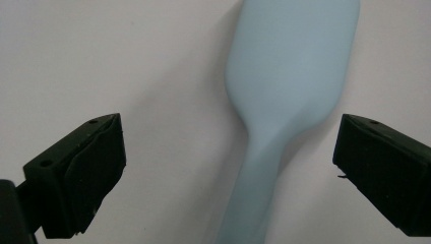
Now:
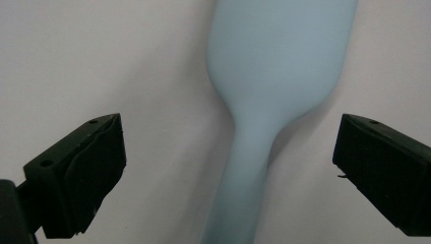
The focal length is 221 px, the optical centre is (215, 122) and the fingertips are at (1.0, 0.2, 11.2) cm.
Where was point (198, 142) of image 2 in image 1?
[213, 151]
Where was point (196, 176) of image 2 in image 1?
[210, 182]
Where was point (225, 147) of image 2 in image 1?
[237, 157]
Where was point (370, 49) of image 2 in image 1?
[369, 73]
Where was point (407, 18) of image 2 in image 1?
[401, 48]
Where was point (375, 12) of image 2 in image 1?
[373, 42]
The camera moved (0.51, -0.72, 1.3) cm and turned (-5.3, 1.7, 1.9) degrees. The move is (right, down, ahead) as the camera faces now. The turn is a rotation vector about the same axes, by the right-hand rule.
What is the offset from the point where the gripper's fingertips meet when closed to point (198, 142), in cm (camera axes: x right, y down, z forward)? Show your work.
In image 1: (213, 151)
Lens distortion: small, but there's too little parallax to triangulate reliably
Estimated depth ≈ 14.2 cm
Right of the camera = (x - centre x) * depth / focal length = (198 - 215) * 14.2 / 221 = -1.1 cm
Down from the camera = (y - centre y) * depth / focal length = (142 - 122) * 14.2 / 221 = 1.3 cm
From the fingertips = (right, down, depth) - fingertips = (-1.1, 1.3, 14.2) - (1.0, 0.2, 11.2) = (-2.1, 1.1, 3.0) cm
Between the fingers? no
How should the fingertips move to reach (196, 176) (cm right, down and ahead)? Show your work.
In image 1: (210, 182)
Lens distortion: small
Without the rotation = (210, 182) rotated by (5.3, -1.7, -1.9) degrees = (205, 161)
Parallax in y = 161 - 176 = -15 px
Pixels from centre = 161 - 122 = 39 px
Depth = (focal length * move down - pixels from centre * move ahead) / parallax = (221 * (-0.72) - 39 * 1.3) / (-15) = (-159.12 - 50.7) / (-15) = -209.82 / (-15) = 14.0 cm
Right of the camera = (x - centre x) * depth / focal length = (196 - 215) * 14.0 / 221 = -1.2 cm
Down from the camera = (y - centre y) * depth / focal length = (176 - 122) * 14.0 / 221 = 3.4 cm
From the fingertips = (right, down, depth) - fingertips = (-1.2, 3.4, 14.0) - (1.0, 0.2, 11.2) = (-2.2, 3.2, 2.8) cm
Between the fingers? no
